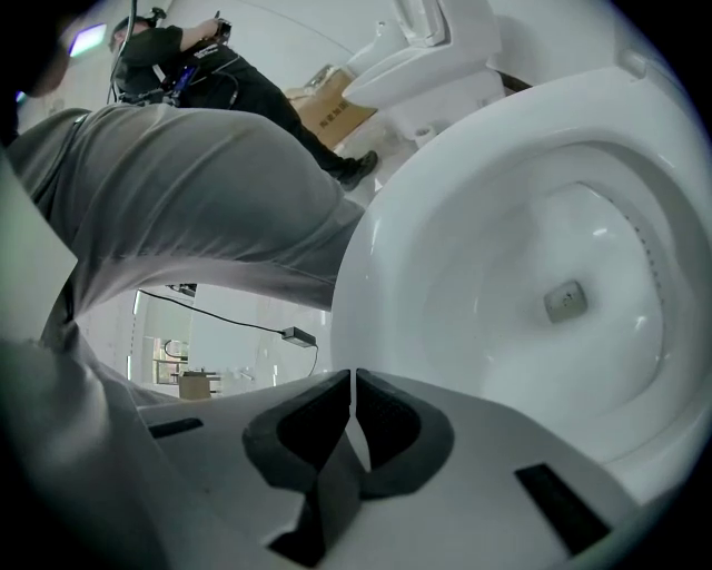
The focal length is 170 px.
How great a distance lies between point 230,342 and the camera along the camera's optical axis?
5.358ft

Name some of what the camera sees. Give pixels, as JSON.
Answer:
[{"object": "broad white ring", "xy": [445, 224]}]

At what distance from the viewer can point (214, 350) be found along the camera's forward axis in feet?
5.116

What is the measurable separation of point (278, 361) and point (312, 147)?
1580 mm

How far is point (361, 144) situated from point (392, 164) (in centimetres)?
46.3

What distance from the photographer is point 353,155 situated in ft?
3.423

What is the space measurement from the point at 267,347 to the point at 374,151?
6.022ft

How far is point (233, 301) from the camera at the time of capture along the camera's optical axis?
4.916ft

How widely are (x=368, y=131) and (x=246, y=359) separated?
263.9 centimetres

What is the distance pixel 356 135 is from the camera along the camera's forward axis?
42.90 inches

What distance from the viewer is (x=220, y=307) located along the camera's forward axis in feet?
4.712

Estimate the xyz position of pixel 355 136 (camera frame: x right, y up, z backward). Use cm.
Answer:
(-1.5, 120.6, -109.5)

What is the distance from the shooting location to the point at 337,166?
811mm

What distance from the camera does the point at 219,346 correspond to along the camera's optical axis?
1.582 meters

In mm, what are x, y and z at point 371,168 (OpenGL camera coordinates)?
(79, 674, -853)
